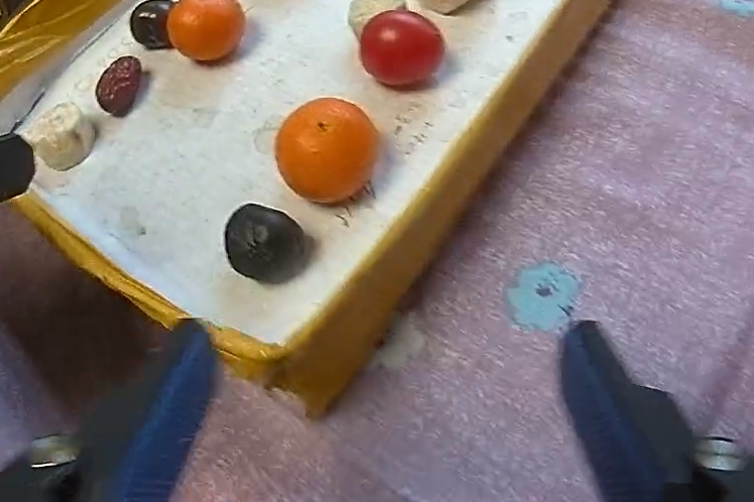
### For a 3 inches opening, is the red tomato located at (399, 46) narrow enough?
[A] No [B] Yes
[B] Yes

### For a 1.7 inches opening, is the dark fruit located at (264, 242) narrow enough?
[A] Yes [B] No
[A] Yes

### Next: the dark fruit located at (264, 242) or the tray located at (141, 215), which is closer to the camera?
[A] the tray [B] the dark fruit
[B] the dark fruit

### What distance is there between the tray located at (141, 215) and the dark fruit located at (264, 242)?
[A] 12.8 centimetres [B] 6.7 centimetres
[B] 6.7 centimetres

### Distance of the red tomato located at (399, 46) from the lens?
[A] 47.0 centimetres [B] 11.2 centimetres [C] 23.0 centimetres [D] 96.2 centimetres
[C] 23.0 centimetres

